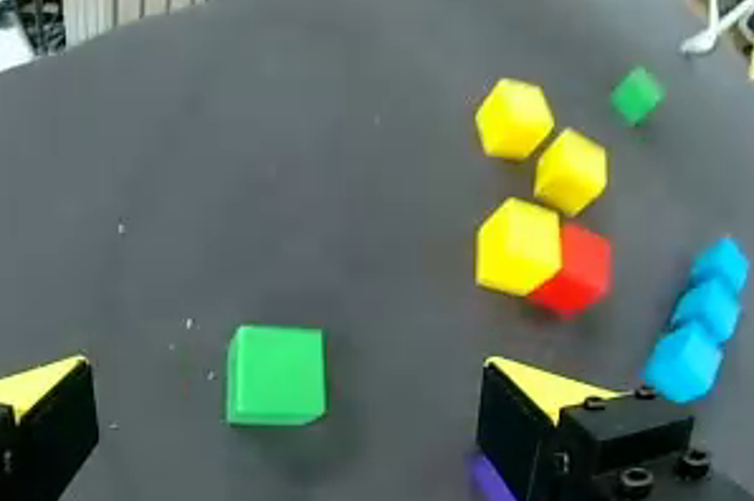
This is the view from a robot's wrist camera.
Question: If the image is read out row by row starting from the top, is the red cube near (580, 284) reached before the green cube near (277, 363)?
[1] yes
[2] no
Answer: 1

Question: If a box is put right beside the green cube near (277, 363) on its left-hand side in the picture, is it horizontally closer to the red cube near (580, 284) than the green cube near (277, 363) is?
[1] no
[2] yes
Answer: 1

Question: If you listed the objects in the order a Hebrew reader scans a line, which comes first, the blue cube near (686, 360) or the green cube near (277, 363)?
[1] the blue cube
[2] the green cube
Answer: 1

Question: If the image were rotated by four quarter turns, would the blue cube near (686, 360) sit on the right or left?
[1] right
[2] left
Answer: 1

